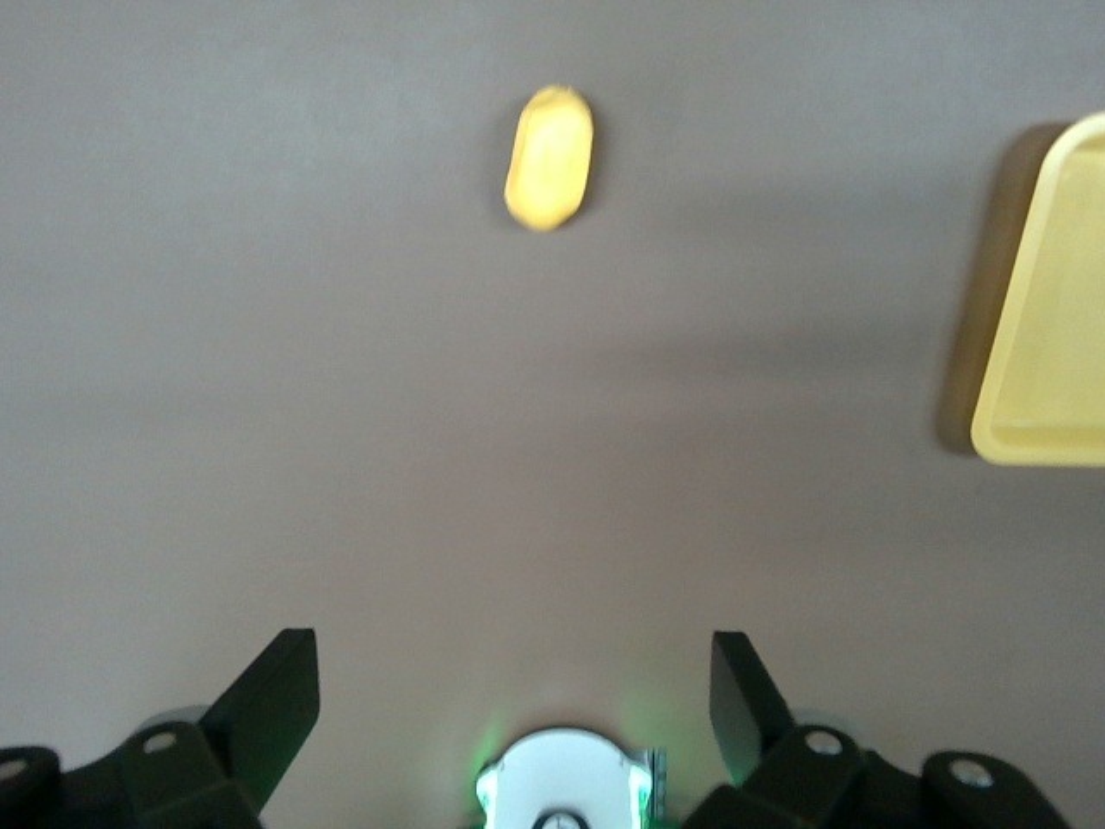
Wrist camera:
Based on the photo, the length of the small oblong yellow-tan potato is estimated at 3.7 in.
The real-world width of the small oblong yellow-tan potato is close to 2.0 in.
